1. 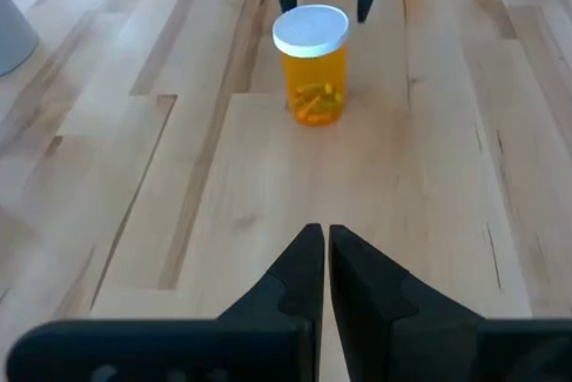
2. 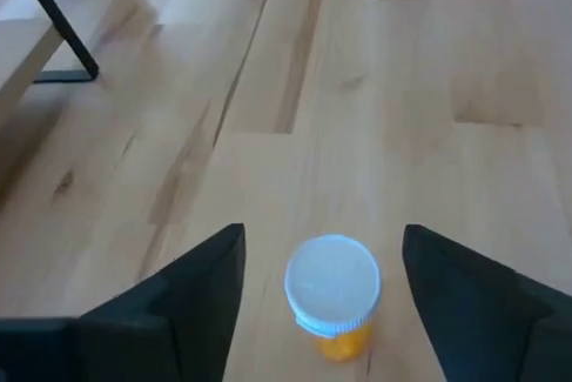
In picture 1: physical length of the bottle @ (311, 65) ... 3.0 inches
